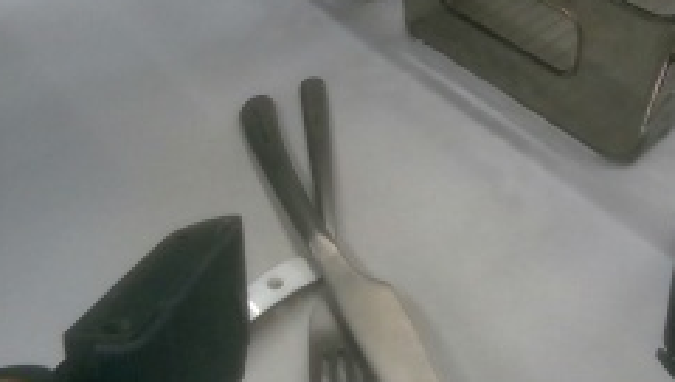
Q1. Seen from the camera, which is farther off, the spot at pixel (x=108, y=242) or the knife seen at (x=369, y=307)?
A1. The spot at pixel (x=108, y=242), I'd say.

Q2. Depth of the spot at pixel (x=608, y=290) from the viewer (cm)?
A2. 22.3 cm from the camera.

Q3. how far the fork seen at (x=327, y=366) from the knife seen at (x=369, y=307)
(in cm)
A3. About 2.6 cm.

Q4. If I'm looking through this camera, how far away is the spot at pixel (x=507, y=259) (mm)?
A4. 239 mm from the camera.

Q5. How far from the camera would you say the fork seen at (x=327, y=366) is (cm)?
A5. 21.9 cm or so.

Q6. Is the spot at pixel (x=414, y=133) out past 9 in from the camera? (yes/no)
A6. yes

